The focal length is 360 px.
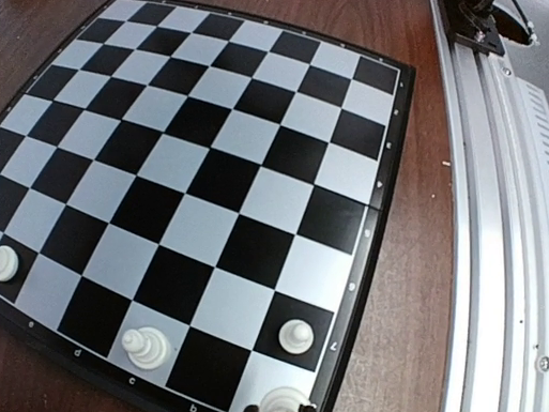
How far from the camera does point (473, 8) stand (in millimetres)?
319

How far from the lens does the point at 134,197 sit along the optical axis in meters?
0.186

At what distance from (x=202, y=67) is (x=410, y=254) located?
0.599ft

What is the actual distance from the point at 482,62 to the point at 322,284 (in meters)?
0.293

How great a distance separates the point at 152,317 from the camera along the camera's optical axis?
159 millimetres

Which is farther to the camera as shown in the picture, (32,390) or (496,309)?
(496,309)

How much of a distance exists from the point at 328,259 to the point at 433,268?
0.073 metres

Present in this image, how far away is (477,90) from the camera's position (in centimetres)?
28.1

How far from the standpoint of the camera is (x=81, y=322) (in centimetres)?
15.4

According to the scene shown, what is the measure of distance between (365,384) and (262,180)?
0.405 feet

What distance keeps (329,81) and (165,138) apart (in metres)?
0.117

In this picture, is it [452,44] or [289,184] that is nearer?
[289,184]

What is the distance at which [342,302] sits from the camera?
17.1 cm

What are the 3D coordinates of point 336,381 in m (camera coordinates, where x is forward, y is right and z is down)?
(0.153, 0.029, 0.082)

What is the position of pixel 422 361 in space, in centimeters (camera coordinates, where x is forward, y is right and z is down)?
(17.5, 8.2, 8.5)

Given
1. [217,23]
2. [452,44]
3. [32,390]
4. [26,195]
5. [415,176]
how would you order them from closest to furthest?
[32,390] → [26,195] → [415,176] → [217,23] → [452,44]

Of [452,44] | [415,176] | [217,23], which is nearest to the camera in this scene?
[415,176]

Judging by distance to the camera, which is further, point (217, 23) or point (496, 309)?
point (217, 23)

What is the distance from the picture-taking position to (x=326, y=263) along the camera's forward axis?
180mm

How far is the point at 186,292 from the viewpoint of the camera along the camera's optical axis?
0.546 ft

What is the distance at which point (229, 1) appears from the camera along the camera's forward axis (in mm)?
304

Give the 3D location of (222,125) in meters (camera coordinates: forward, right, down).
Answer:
(0.213, -0.032, -0.049)

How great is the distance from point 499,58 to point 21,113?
0.437 m
